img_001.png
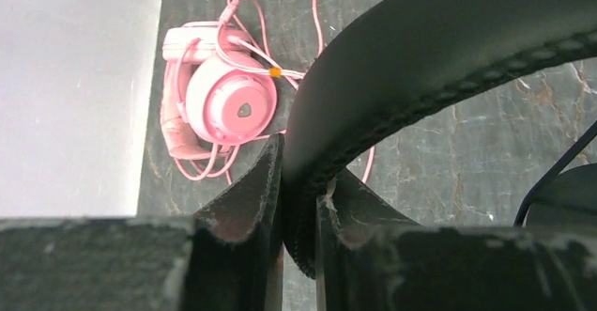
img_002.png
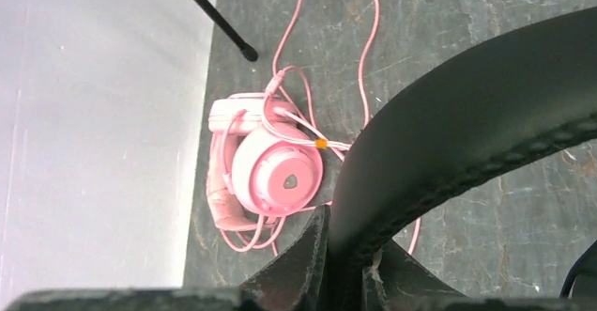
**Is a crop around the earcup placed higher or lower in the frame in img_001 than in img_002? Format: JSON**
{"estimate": "higher"}

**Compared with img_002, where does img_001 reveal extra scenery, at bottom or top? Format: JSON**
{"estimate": "bottom"}

